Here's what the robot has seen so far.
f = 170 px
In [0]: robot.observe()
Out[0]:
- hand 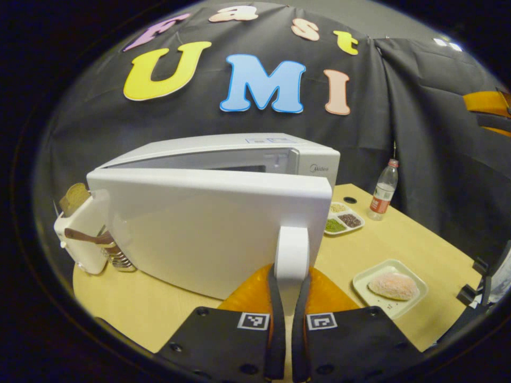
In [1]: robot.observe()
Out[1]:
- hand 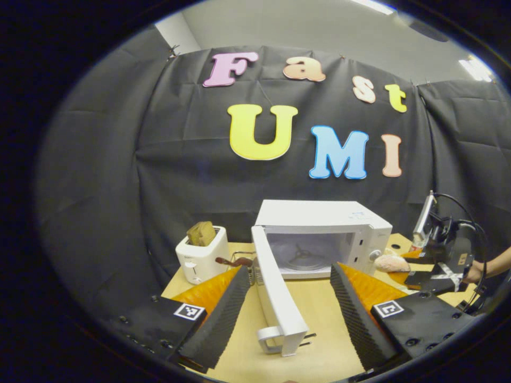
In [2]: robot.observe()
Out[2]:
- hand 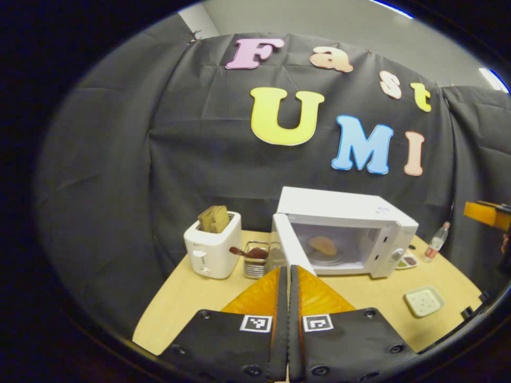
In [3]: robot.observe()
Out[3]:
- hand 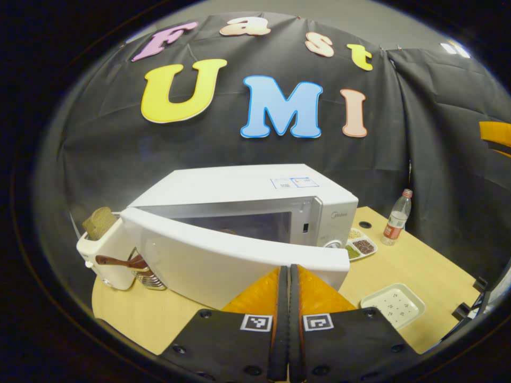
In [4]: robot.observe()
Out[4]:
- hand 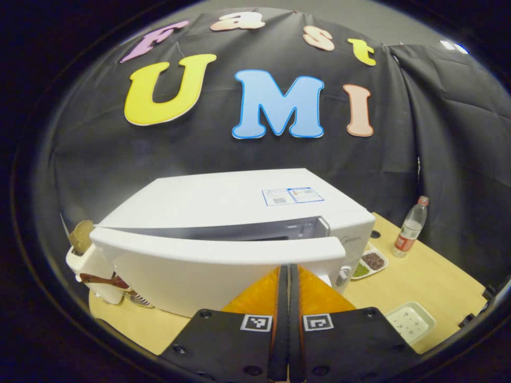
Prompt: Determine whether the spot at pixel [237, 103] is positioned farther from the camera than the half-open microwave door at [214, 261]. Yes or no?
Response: yes

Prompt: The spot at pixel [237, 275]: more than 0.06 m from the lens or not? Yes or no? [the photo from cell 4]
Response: yes

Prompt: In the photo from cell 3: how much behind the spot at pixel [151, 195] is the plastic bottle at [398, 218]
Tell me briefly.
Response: Just about 0.093 m.

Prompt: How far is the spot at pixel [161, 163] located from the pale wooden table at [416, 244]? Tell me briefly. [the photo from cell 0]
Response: Somewhere around 0.649 m.

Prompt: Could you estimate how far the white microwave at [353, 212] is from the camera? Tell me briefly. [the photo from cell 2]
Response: Looks like 0.408 m.

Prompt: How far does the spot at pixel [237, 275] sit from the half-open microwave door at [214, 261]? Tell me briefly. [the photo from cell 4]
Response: About 0.027 m, straight-line.

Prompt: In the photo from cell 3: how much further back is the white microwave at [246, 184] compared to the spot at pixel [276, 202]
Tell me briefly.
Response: Close to 0.071 m.

